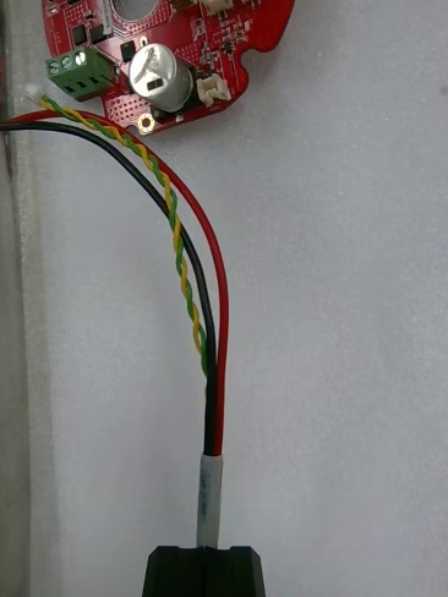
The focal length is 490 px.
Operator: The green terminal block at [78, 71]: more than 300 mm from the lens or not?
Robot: nope
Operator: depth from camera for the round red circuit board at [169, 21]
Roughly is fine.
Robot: roughly 159 mm
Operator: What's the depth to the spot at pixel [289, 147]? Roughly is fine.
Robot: roughly 165 mm
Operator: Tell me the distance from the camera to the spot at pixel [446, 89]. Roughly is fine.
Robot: roughly 159 mm
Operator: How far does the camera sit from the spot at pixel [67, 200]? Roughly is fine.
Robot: roughly 176 mm
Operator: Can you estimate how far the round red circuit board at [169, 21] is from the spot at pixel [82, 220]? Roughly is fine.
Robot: roughly 72 mm
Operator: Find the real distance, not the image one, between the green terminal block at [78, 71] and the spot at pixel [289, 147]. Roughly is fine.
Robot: roughly 73 mm
